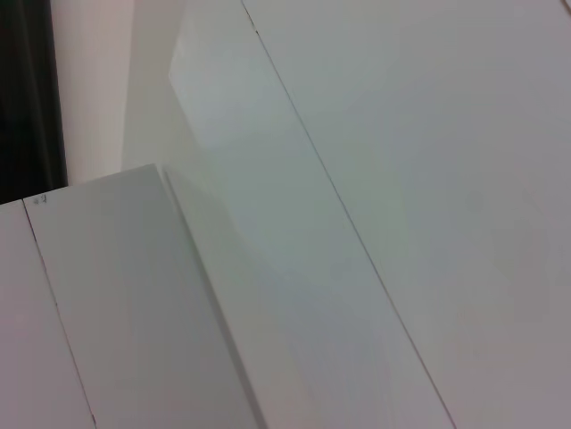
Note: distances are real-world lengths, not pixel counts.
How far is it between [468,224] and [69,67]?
2207mm

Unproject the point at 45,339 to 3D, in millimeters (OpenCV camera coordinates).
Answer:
(-597, 298, 1326)

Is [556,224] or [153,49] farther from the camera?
[153,49]

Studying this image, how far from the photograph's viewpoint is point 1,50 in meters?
3.158

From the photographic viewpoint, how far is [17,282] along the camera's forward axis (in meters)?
1.367

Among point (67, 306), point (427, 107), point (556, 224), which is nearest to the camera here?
point (556, 224)

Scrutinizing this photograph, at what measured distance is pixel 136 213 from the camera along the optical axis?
1475 mm

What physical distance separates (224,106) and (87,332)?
2.425 feet

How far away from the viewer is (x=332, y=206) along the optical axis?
710mm

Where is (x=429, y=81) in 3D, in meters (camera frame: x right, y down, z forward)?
(0.129, -0.126, 0.508)

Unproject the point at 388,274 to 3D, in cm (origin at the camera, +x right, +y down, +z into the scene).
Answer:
(11.5, 6.9, 64.0)

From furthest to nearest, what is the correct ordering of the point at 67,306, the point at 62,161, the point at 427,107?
1. the point at 62,161
2. the point at 67,306
3. the point at 427,107

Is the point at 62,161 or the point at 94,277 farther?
the point at 62,161

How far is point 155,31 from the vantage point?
1.201m

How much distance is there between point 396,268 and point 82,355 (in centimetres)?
97.9

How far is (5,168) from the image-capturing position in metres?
3.884

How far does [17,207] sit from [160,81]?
53.7 cm

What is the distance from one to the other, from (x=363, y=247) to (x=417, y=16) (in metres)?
0.280

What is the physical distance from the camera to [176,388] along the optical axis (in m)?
1.317

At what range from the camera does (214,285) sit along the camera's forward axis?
1.348 m

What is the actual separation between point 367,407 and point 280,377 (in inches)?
13.87

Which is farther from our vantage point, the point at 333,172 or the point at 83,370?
the point at 83,370

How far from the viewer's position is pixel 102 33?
1.637 meters
